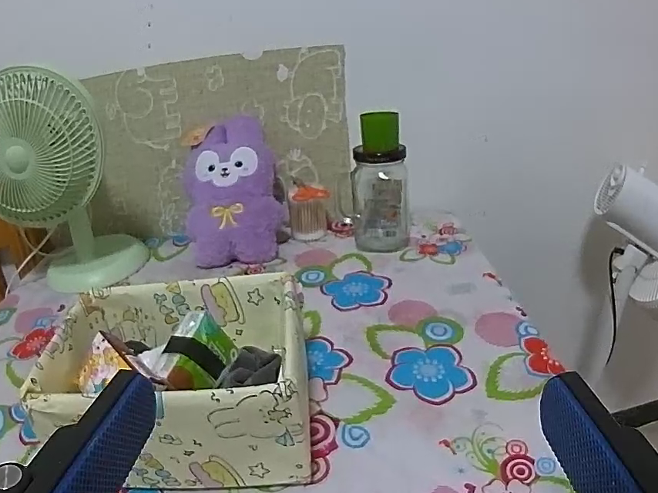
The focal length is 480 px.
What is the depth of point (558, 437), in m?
0.098
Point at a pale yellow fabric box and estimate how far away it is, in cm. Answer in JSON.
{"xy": [224, 438], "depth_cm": 27.7}
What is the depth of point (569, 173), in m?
0.788
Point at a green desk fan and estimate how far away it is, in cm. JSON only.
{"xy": [31, 139], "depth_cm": 46.7}
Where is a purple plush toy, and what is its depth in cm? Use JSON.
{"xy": [236, 216], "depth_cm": 62.8}
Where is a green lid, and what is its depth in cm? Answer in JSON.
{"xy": [378, 129], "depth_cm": 60.1}
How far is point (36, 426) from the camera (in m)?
0.262
